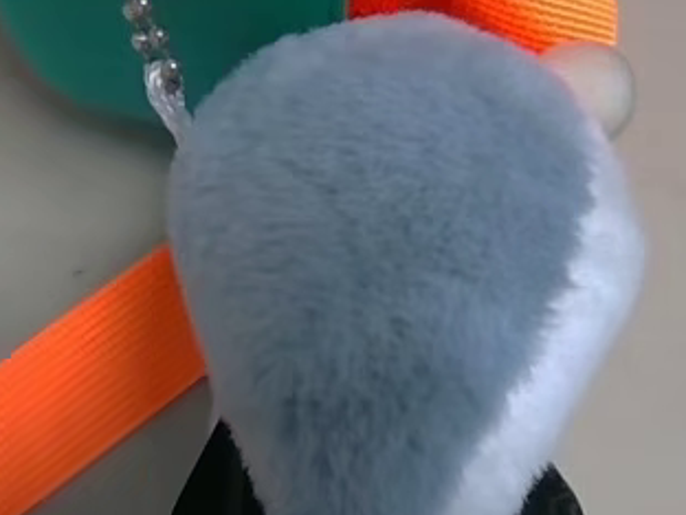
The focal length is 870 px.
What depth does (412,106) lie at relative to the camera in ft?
0.303

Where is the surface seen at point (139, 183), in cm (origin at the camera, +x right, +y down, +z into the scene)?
(-3.8, -1.4, 16.4)

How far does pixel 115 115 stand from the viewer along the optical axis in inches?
6.73

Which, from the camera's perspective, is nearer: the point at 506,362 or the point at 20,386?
the point at 506,362

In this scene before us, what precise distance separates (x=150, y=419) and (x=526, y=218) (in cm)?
8.4

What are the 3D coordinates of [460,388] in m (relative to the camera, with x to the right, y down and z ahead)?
(0.011, 0.012, 0.079)

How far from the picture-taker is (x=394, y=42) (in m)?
0.100

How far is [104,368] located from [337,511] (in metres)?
0.080

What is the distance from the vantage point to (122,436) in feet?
0.475

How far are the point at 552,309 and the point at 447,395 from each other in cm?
1.4

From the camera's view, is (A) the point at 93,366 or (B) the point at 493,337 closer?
(B) the point at 493,337

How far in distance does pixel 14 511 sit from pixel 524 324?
0.316ft

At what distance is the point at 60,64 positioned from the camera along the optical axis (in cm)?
15.8

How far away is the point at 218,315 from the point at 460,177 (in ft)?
0.090

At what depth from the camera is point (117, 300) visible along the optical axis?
148 millimetres

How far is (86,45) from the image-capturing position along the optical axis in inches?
5.95

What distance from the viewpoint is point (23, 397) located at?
0.466ft

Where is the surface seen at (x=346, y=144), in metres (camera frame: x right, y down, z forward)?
(0.000, -0.011, 0.089)

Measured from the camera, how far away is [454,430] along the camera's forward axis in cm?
7.8

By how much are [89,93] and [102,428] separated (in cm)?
6.3
